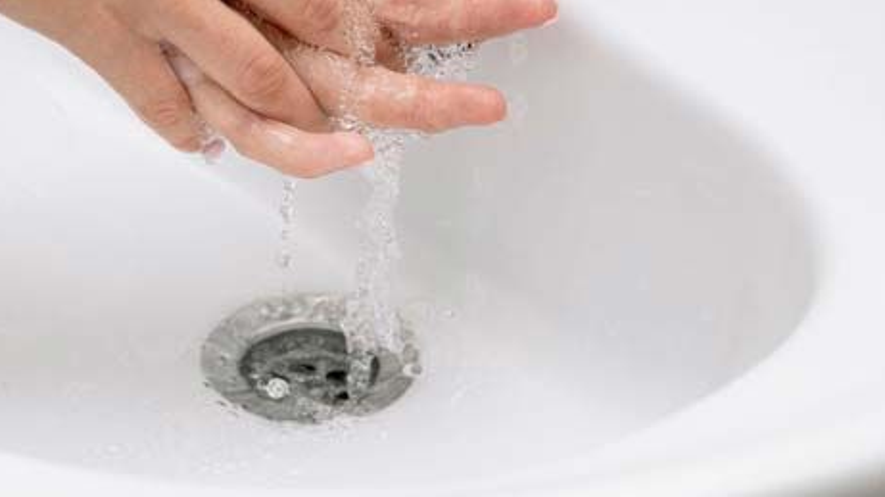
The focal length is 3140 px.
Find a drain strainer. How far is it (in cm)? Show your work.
Position in the image: (300, 361)
Edge pixels: (202, 348), (413, 377)
Size in the image = √((413 − 202)² + (377 − 348)²) = 213 px
True size ≈ 6.9 cm
Depth = focal length × true size ÷ size in the image = 3140 × 6.9 ÷ 213 = 101.7 cm
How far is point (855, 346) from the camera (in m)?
0.815
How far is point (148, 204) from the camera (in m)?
1.077
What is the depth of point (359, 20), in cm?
97.1
